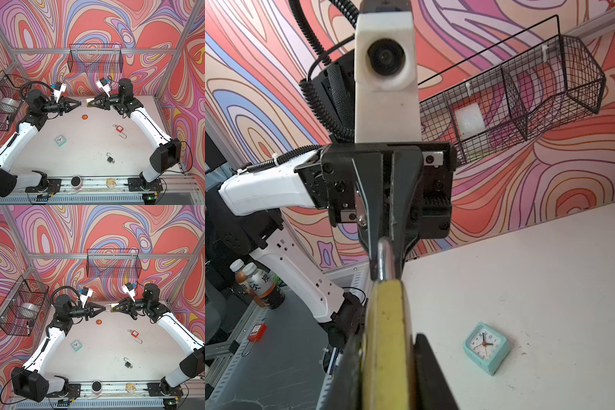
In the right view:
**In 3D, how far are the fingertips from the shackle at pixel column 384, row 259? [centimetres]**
About 3.3 centimetres.

